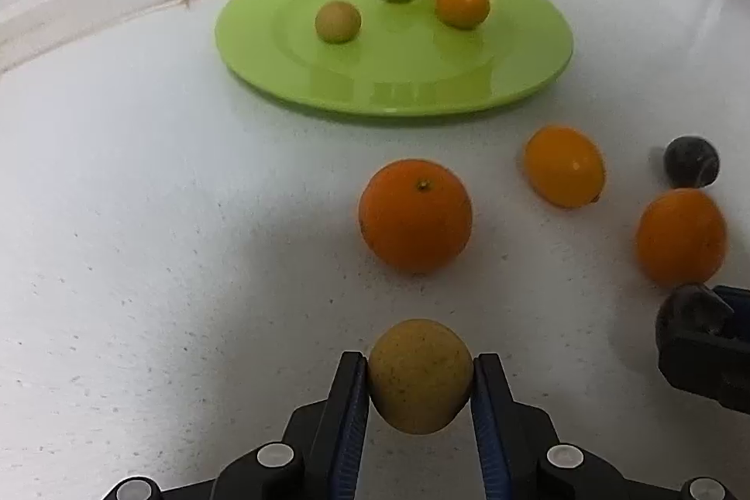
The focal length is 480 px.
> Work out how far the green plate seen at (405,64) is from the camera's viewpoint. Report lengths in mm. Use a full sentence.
The range from the camera to the green plate seen at (405,64) is 250 millimetres.
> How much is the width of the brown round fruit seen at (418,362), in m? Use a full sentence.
In reality, the brown round fruit seen at (418,362) is 0.024 metres wide.
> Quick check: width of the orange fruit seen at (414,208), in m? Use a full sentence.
The real width of the orange fruit seen at (414,208) is roughly 0.040 metres.
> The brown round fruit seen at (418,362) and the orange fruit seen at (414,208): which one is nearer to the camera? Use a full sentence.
Looking at the brown round fruit seen at (418,362) and the orange fruit seen at (414,208), what sits nearer the lens is the brown round fruit.
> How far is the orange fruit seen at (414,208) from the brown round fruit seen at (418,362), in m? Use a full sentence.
The orange fruit seen at (414,208) and the brown round fruit seen at (418,362) are 0.062 metres apart.
